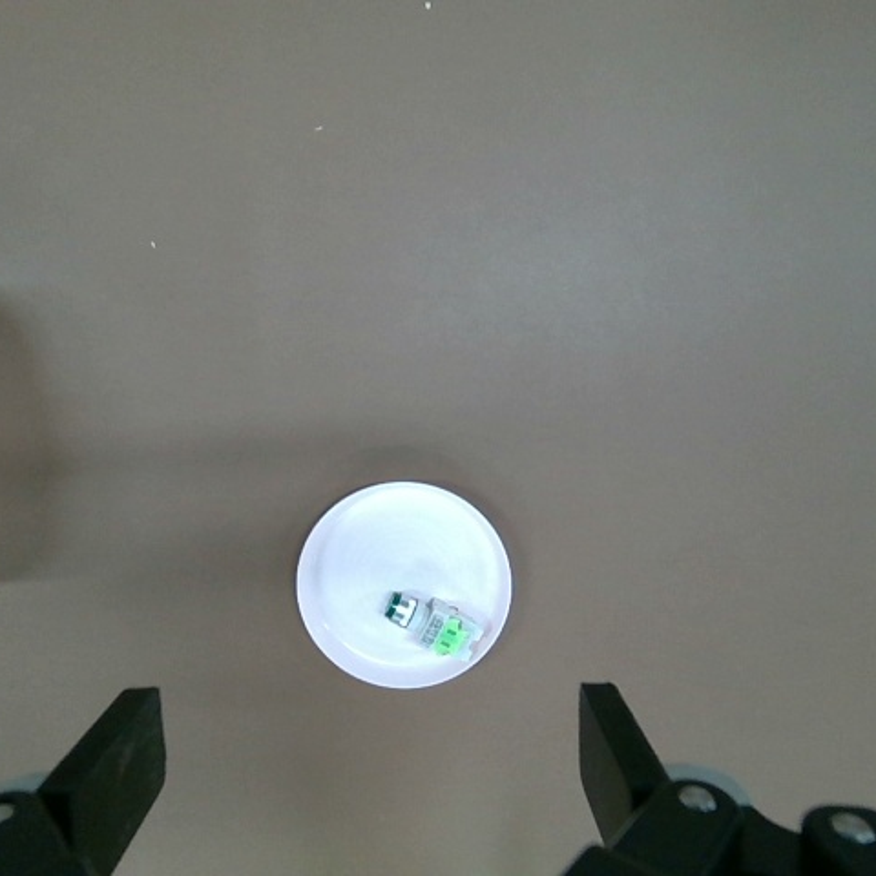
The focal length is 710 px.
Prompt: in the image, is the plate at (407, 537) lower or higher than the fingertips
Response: higher

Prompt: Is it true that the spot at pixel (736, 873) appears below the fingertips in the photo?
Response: yes

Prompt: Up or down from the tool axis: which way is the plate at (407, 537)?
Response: down

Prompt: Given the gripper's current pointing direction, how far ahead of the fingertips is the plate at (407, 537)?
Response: 435 millimetres

